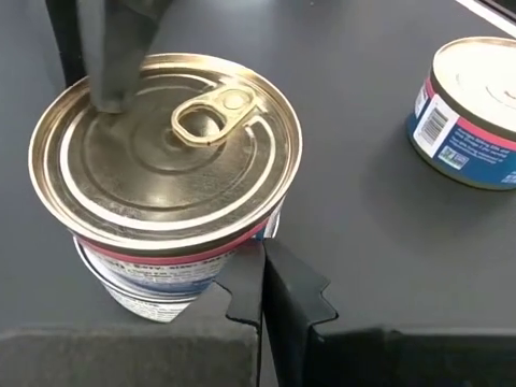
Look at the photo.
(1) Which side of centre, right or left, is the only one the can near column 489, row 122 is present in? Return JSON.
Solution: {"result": "right"}
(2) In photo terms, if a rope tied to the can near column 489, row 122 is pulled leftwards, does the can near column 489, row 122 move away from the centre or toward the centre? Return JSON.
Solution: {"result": "toward the centre"}
